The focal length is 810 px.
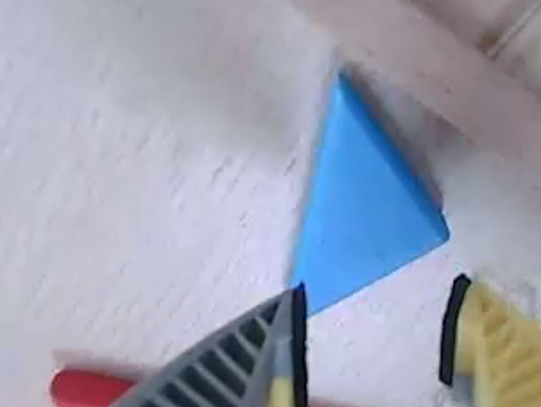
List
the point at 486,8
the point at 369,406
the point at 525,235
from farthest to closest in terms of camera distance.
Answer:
the point at 369,406 → the point at 525,235 → the point at 486,8

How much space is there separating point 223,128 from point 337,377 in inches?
2.32

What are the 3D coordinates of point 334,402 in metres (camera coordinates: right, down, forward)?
(0.013, 0.040, 0.165)

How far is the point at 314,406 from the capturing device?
16.6cm

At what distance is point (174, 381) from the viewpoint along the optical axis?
104mm

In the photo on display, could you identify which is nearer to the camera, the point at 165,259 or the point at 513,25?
the point at 513,25

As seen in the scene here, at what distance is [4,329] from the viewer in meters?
0.155

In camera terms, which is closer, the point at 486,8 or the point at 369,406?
the point at 486,8

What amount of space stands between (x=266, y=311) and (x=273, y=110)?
3.2 cm

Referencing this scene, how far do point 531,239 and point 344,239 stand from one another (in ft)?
0.116

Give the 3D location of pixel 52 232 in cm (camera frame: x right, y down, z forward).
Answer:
(-3.7, 0.5, 14.3)

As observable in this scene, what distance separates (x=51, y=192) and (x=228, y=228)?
0.097 ft

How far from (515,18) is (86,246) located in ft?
0.265

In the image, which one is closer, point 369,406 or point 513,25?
point 513,25

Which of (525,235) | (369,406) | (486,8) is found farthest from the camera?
(369,406)

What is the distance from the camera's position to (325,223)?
13.4 centimetres

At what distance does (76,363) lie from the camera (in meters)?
0.159

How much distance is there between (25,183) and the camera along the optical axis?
0.454 ft

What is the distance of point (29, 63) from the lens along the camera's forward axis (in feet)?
0.416

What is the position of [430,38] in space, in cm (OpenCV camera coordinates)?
(2.4, -2.5, 11.9)

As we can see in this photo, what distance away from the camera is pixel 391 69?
120mm

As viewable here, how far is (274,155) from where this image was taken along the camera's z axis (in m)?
0.135
